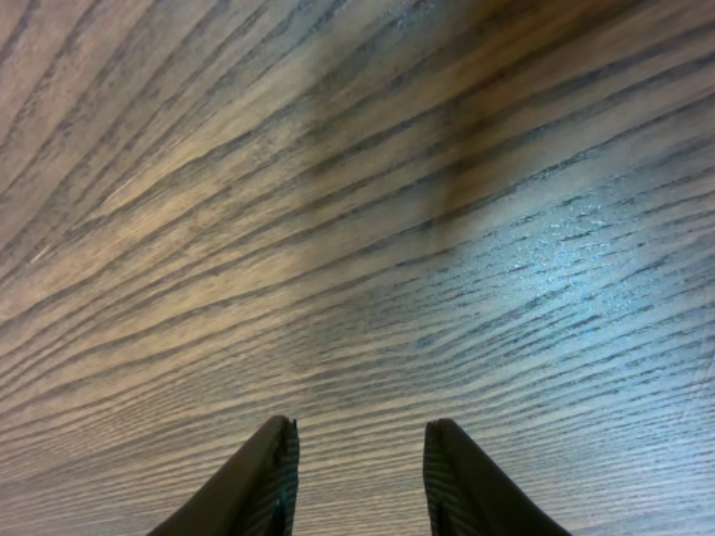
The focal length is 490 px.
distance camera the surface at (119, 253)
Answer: The camera is 5.2 in from the surface at (119, 253).
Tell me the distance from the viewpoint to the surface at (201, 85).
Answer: The camera is 3.9 in from the surface at (201, 85).
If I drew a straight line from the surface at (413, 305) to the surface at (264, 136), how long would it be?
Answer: Best guess: 2.1 in.
